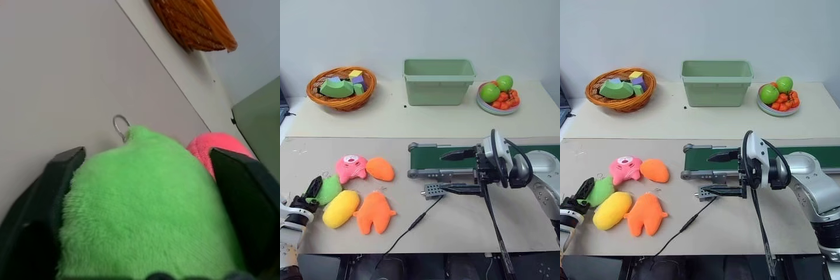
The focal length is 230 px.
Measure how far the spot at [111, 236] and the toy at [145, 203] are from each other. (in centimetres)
Estimated: 1.4 centimeters.
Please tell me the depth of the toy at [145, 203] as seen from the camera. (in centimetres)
Around 6.7 centimeters.
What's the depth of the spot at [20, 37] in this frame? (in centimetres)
Roughly 10.9 centimeters from the viewpoint.
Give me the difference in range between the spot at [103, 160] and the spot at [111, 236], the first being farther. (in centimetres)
The spot at [103, 160] sits 2.0 centimeters further back.
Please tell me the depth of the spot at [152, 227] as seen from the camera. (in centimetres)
The spot at [152, 227] sits about 6.3 centimeters away.
